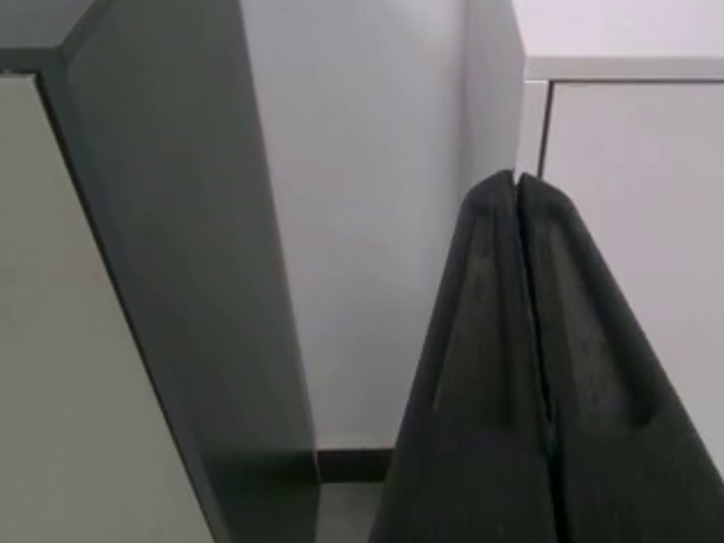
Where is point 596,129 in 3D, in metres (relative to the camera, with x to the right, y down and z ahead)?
(0.072, -0.043, 0.223)

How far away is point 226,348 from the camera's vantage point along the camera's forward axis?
1.358 feet

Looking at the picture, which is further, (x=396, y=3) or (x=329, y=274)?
(x=329, y=274)

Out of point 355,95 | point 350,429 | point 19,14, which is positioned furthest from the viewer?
point 350,429

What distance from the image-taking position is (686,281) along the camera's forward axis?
26.8cm

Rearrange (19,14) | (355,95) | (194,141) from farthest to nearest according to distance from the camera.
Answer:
(355,95) → (194,141) → (19,14)

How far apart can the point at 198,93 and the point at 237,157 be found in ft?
0.270

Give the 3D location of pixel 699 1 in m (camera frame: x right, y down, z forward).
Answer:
(0.109, -0.088, 0.227)

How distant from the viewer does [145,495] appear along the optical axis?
0.383 metres

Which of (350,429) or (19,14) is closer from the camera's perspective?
(19,14)

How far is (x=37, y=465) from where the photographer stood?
1.202 ft

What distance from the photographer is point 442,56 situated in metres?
0.460

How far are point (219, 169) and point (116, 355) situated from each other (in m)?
0.129

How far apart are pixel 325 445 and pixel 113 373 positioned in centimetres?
49.2

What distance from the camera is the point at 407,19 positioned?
1.461 ft

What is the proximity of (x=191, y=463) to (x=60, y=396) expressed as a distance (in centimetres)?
6.9

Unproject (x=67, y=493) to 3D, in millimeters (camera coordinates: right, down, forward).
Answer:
(-139, 105, 383)

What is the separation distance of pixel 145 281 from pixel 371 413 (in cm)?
47.9

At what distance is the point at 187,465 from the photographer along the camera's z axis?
36.7 centimetres

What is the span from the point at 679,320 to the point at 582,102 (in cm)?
11.3

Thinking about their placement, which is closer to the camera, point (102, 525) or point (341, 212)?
point (102, 525)

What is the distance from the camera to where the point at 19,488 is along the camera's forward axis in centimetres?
38.1

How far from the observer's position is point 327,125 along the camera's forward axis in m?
0.501
